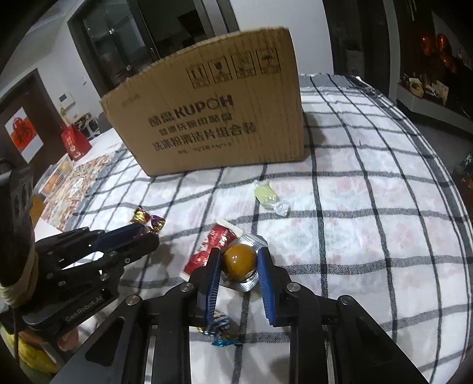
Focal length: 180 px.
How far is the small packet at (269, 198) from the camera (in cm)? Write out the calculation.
Physical size ~ 1.7 cm
Opposite edges: (262, 206), (275, 193)
Size in pixels = sqrt((275 - 262)**2 + (206 - 193)**2) = 18 px
Distance from the camera = focal length * physical size / size in pixels = 180 * 1.7 / 18 = 17.0 cm
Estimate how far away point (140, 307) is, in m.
0.063
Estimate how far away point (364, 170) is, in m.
0.171
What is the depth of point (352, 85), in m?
0.342
